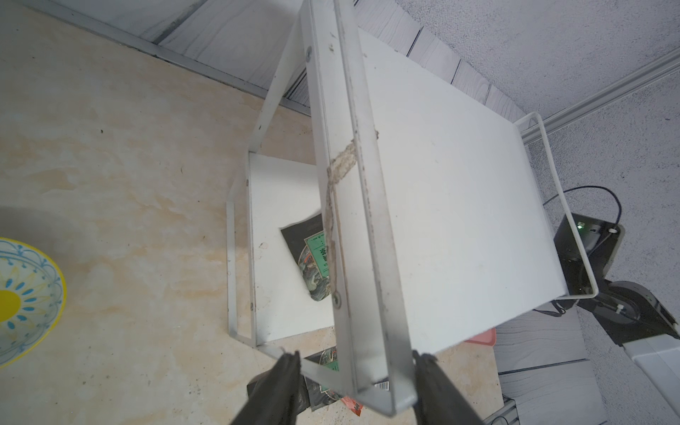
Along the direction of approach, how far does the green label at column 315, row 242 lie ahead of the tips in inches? Roughly 7.1 inches
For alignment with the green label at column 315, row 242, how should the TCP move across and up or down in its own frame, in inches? Left 1.5 inches, down 2.3 inches
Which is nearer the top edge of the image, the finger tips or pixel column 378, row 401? The finger tips
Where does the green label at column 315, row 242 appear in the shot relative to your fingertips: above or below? Above
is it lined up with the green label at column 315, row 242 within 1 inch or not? No
